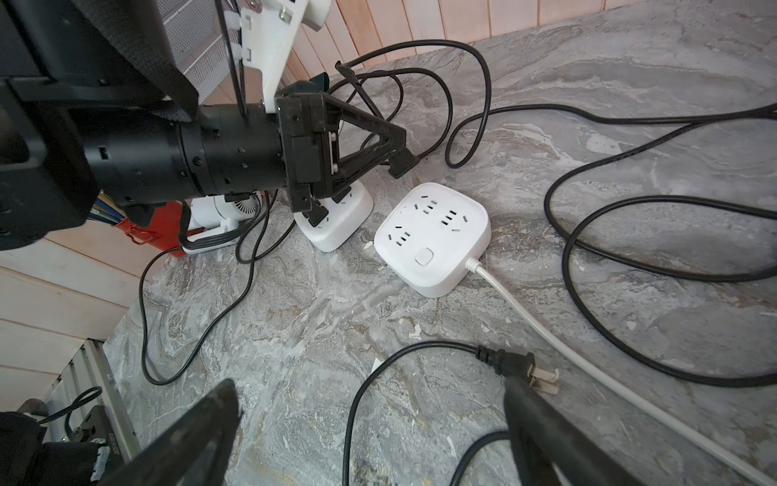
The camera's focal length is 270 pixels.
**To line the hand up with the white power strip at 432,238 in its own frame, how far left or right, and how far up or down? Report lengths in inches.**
right: 2.2 inches, down: 1.1 inches

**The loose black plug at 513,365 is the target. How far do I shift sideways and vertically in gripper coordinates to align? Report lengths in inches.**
right: 3.9 inches, down: 2.9 inches

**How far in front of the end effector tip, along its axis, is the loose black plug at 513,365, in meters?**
0.073 meters

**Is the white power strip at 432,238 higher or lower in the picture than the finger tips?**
higher

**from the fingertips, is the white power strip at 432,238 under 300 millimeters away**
yes

